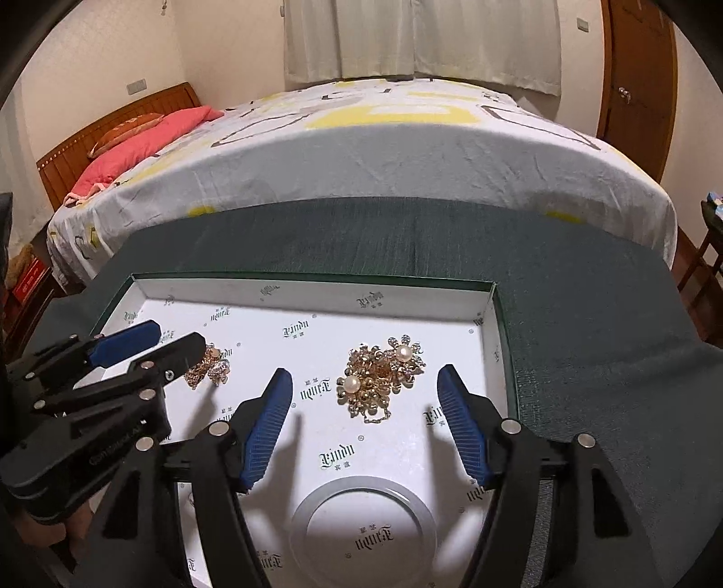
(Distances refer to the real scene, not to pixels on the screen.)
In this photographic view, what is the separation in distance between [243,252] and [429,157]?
0.818 feet

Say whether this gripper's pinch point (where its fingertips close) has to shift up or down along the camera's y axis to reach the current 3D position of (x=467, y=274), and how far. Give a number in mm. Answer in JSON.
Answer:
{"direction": "up", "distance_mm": 61}

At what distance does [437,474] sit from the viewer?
4.58 inches

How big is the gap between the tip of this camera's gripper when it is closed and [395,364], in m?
0.034

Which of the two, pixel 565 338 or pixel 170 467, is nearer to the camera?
pixel 170 467

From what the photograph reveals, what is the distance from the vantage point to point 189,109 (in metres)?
0.996

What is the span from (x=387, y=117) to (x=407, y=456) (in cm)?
39.5

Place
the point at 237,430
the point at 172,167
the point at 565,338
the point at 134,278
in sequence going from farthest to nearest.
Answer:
the point at 172,167, the point at 134,278, the point at 565,338, the point at 237,430

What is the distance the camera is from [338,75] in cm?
122.9

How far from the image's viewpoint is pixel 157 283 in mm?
211

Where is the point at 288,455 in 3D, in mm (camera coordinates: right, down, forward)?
(-41, 82, 130)

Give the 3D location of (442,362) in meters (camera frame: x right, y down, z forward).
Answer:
(0.046, 0.035, 0.158)

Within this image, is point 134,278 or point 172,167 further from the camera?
point 172,167

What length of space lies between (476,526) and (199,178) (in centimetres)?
55.1

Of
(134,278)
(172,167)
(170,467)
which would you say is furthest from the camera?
(172,167)

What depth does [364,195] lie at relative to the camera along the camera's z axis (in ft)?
1.125

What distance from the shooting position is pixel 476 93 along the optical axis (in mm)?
734

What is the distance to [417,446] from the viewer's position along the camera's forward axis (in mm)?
128

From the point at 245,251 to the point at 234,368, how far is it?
16.7 cm

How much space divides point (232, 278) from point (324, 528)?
6.82 inches

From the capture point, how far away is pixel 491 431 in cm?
7.0

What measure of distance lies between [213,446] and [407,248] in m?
0.235

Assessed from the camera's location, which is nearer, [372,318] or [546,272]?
[372,318]

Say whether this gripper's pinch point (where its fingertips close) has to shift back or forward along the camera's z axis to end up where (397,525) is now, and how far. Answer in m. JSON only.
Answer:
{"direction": "back", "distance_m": 0.028}

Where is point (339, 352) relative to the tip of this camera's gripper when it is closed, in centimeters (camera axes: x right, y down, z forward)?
(-1.7, -0.6, 4.2)

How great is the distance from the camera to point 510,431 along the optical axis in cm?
6.7

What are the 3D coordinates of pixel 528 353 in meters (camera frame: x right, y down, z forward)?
(0.108, 0.033, 0.159)
